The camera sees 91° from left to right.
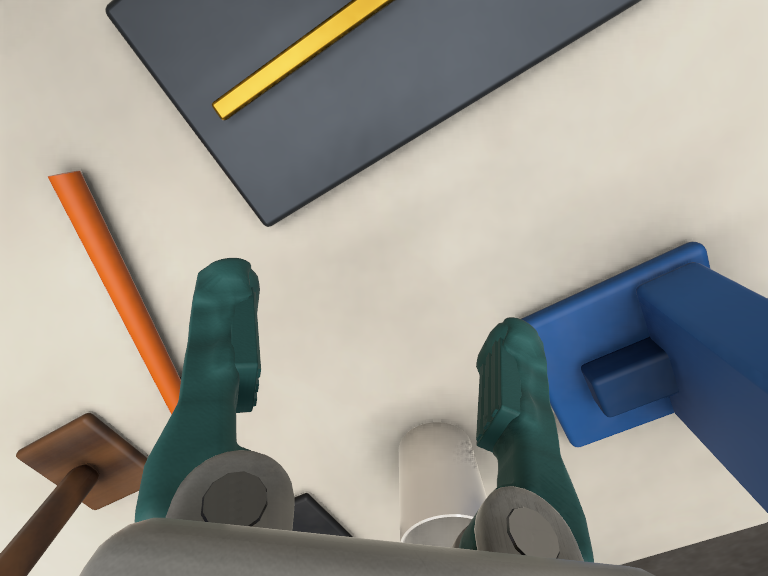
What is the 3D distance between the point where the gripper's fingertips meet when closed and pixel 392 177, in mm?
133

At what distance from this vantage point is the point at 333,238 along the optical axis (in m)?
0.249

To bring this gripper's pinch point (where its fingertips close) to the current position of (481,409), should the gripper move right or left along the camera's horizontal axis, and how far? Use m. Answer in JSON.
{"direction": "right", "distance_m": 0.030}

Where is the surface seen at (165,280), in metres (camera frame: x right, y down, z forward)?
(-0.151, -0.005, 0.262)

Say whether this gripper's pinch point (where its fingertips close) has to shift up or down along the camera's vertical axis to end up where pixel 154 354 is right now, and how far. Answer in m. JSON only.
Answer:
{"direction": "down", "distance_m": 0.039}

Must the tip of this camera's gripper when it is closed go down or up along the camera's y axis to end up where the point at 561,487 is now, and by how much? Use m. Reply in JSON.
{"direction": "down", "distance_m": 0.032}

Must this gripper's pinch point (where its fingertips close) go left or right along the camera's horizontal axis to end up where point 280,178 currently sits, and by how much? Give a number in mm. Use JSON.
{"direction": "left", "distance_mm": 58}

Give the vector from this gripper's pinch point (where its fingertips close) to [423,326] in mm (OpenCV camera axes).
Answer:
(32, 19, 157)

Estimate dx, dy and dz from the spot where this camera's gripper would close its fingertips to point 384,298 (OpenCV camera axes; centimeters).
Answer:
(0.3, -0.2, 14.6)

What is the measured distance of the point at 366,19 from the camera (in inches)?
7.18

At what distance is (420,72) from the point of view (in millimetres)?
196

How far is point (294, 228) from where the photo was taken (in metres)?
0.246

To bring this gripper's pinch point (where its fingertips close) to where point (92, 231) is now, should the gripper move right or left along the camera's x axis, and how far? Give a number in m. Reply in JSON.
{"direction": "left", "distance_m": 0.175}

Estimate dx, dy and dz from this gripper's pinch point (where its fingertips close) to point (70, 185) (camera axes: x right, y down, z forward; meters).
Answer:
(-0.179, -0.068, 0.096)

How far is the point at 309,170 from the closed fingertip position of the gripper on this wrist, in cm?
12.8

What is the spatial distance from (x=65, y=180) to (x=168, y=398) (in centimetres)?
16.3

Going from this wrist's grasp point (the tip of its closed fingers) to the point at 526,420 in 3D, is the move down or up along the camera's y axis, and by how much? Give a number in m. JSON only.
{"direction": "down", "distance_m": 0.022}

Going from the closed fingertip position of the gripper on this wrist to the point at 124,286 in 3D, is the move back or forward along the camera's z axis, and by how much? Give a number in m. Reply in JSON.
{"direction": "forward", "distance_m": 0.127}
